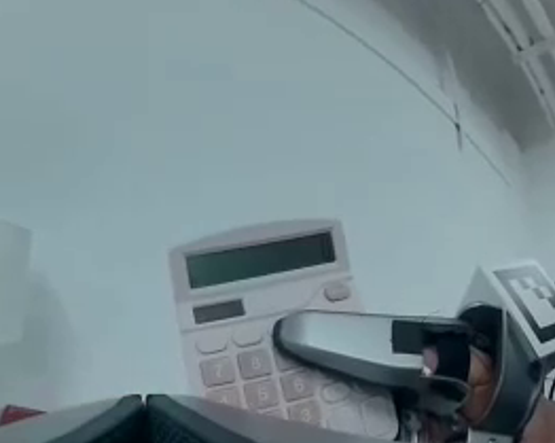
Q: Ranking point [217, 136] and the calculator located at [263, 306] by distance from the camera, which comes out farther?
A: Point [217, 136].
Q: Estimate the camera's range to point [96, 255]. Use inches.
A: 22 inches.
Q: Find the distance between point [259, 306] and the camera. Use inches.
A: 7 inches.
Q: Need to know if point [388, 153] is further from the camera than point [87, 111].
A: Yes.
